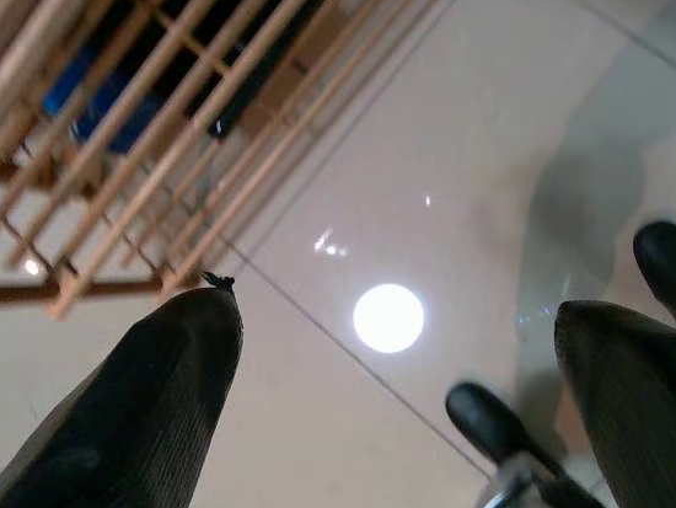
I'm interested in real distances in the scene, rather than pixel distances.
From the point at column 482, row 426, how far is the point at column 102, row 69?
Somewhere around 0.571 meters.
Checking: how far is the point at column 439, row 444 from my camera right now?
0.686 meters, roughly.
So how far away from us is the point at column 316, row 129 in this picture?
The point at column 316, row 129 sits about 0.705 meters away.
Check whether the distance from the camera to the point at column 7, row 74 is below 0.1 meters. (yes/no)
no
